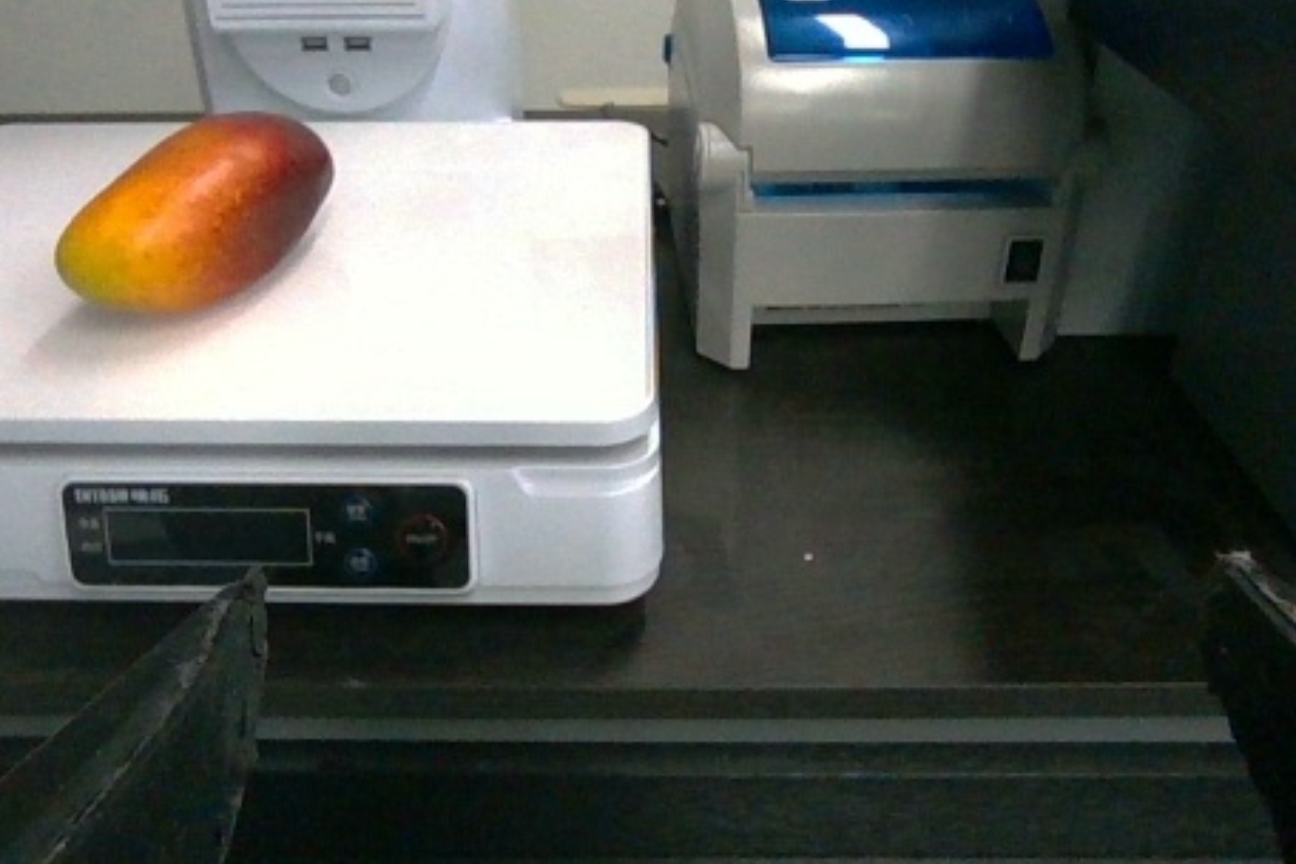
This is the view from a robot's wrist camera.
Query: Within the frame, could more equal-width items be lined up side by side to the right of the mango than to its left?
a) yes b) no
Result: a) yes
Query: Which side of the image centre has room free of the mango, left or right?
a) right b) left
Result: a) right
